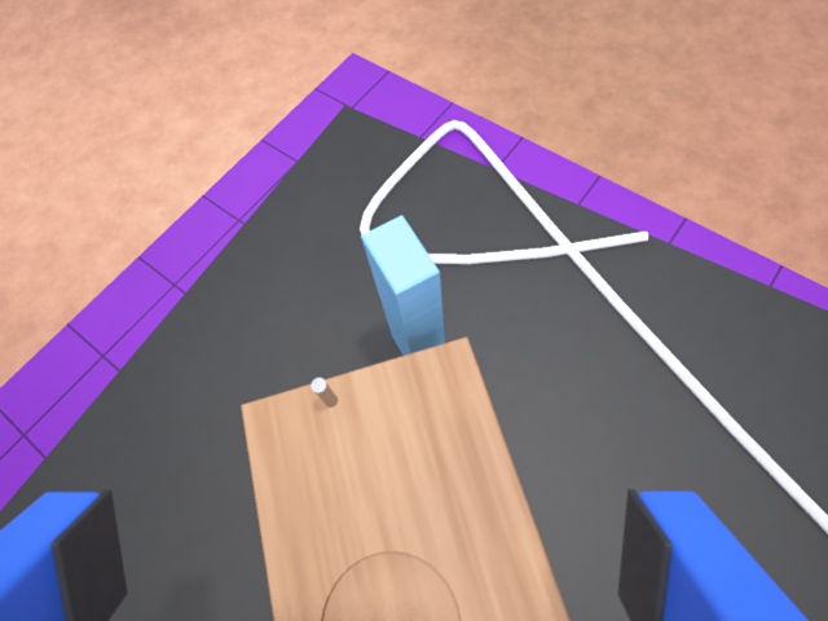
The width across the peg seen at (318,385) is 0.4 centimeters.
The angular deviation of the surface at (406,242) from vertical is 90°.
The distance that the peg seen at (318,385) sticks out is 1.8 centimeters.
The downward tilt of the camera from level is 65°.
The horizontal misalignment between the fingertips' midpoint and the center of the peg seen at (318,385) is 5.0 centimeters.
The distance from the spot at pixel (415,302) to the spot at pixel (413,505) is 6.5 centimeters.
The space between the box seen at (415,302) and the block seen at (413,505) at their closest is 1.4 centimeters.
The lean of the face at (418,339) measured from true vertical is 0°.
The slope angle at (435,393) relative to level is 0°.
